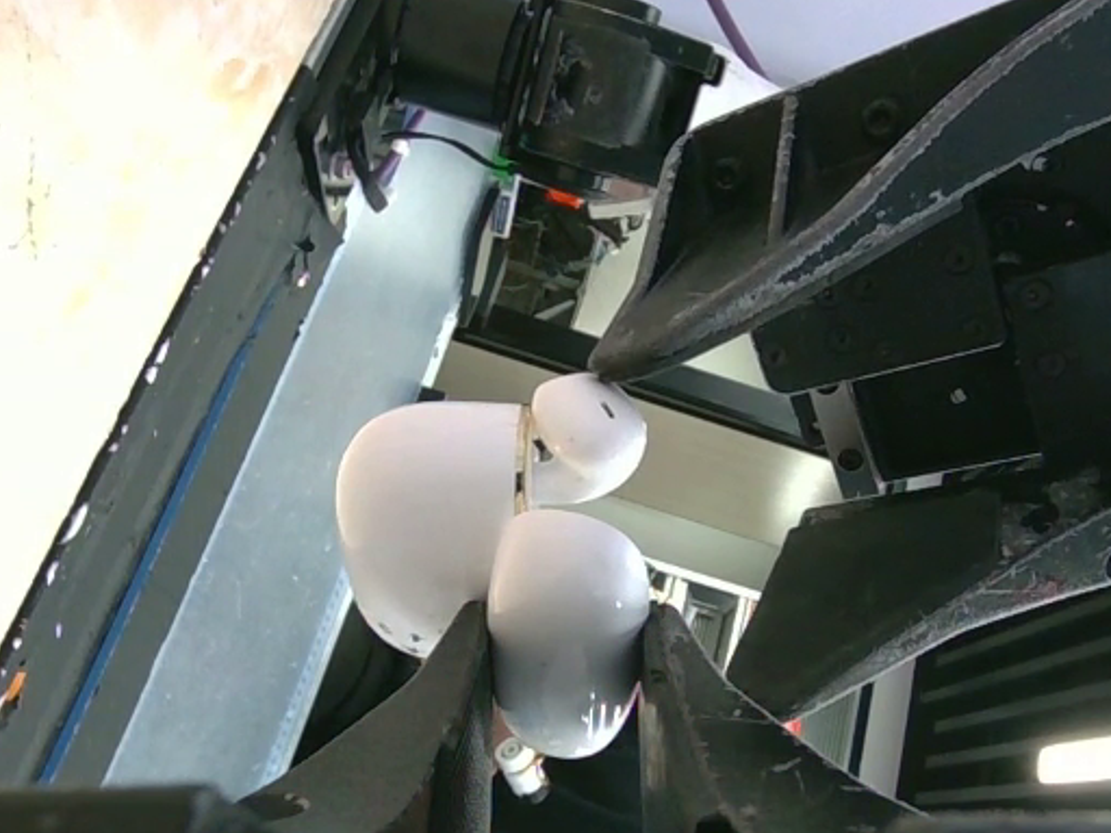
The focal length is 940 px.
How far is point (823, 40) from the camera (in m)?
0.737
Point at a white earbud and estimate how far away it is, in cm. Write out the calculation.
Location: (567, 591)
Edges: (544, 753), (581, 518)
Size in pixels = √((581 - 544)² + (753 - 518)²) = 238 px
Real size ≈ 3.4 cm
Distance = focal length × real size / size in pixels = 940 × 3.4 / 238 = 13.4 cm
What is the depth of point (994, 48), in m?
0.158
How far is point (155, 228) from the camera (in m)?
0.304
